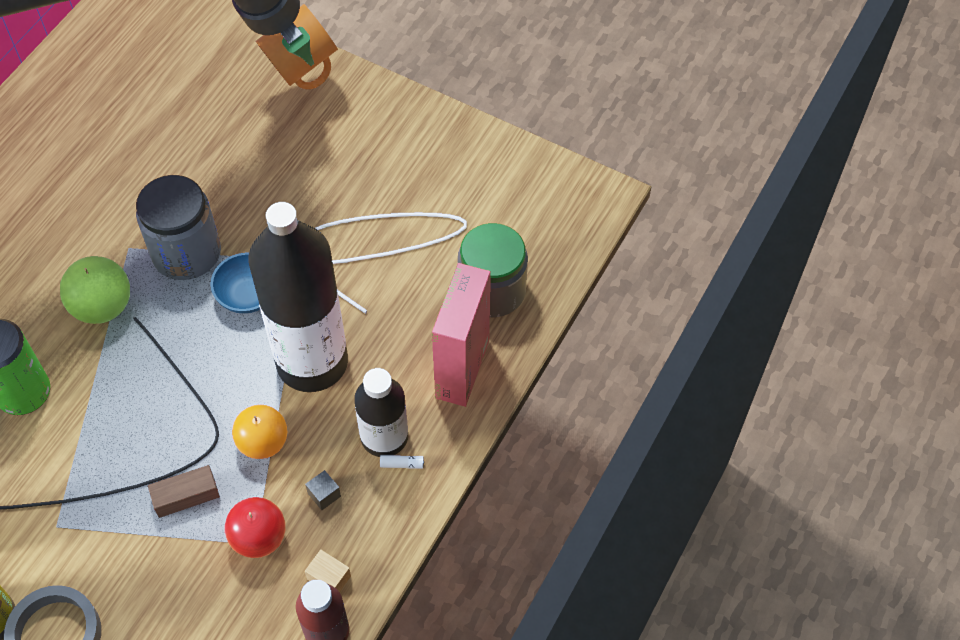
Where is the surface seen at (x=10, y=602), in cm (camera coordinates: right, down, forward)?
(-51.0, 30.7, 149.4)

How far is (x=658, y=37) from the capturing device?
279.9 centimetres

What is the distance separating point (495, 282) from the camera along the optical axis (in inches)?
64.14

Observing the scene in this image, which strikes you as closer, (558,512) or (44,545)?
(44,545)

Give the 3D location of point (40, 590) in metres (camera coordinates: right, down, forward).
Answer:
(-0.478, 0.294, 1.498)

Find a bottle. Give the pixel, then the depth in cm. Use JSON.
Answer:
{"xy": [299, 301], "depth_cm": 146.5}

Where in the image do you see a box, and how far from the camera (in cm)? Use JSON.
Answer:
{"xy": [461, 334], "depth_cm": 150.3}

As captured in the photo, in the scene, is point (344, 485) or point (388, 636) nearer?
point (344, 485)

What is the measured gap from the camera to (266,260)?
143.2 centimetres

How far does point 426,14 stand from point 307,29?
1104 millimetres

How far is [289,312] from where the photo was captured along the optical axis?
148.2 centimetres

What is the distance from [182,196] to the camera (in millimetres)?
1649

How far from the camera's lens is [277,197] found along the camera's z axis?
5.870 feet

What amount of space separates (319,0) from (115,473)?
1.510 m

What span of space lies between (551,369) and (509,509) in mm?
274

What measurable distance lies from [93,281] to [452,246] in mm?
443

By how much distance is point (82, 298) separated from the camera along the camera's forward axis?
1.633 metres

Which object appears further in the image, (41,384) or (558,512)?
(558,512)

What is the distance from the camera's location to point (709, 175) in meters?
2.627
